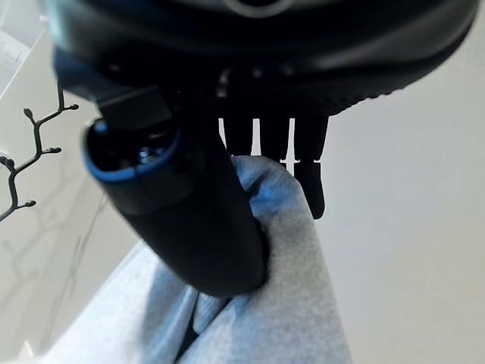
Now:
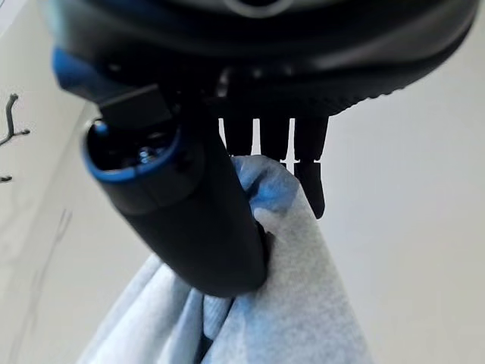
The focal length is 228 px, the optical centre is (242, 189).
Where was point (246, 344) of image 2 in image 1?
moved
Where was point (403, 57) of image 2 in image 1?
on the gripper
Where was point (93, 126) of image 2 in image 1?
on the gripper
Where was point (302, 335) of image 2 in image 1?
moved
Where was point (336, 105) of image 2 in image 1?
on the gripper
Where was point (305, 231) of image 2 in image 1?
moved
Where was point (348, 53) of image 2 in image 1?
on the gripper
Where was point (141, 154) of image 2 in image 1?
on the gripper
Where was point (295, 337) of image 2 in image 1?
moved
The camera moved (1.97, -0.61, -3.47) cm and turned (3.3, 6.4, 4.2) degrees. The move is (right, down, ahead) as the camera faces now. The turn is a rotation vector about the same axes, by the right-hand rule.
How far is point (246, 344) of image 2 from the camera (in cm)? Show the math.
Match in image 1: it moved, so can't triangulate
Estimated depth ~ 6.3 cm
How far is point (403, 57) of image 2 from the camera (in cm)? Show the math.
Match in image 1: it moves with the camera, so can't triangulate
Estimated depth ~ 5.3 cm
